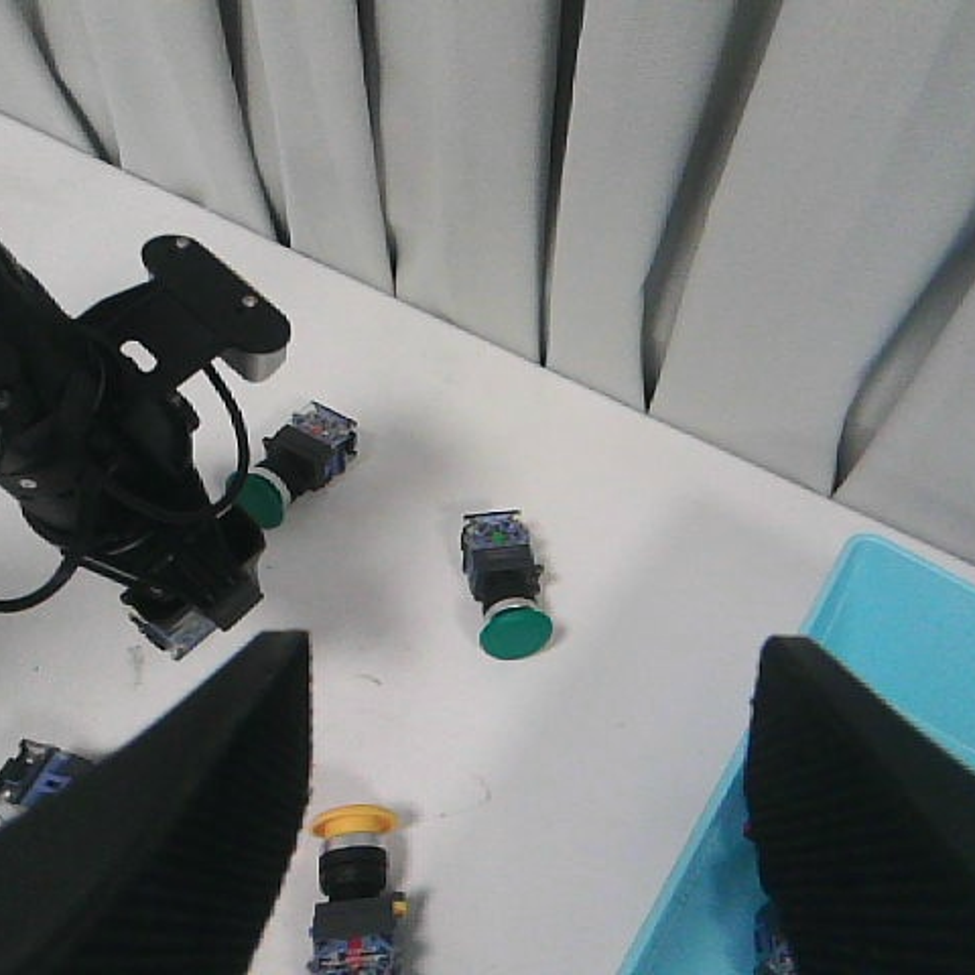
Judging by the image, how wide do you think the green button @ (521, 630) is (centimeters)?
3.7 cm

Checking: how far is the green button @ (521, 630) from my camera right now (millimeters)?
509 mm

